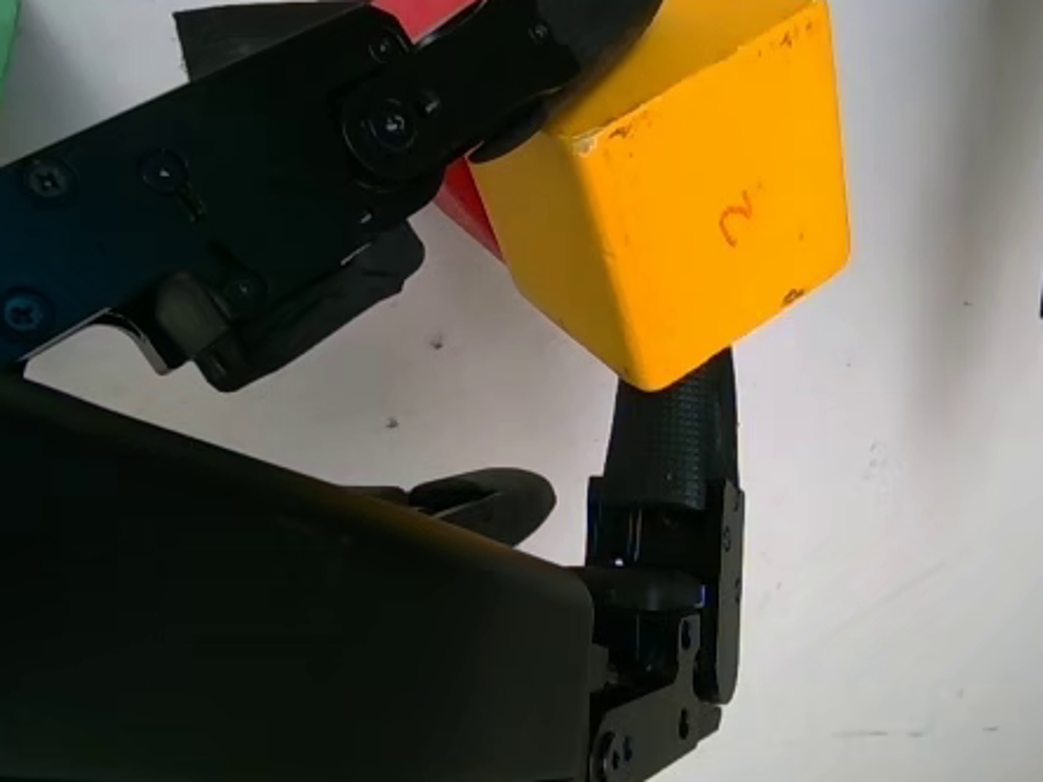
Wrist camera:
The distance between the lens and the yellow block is 13.4 centimeters.
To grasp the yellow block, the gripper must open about 6.0 centimeters.
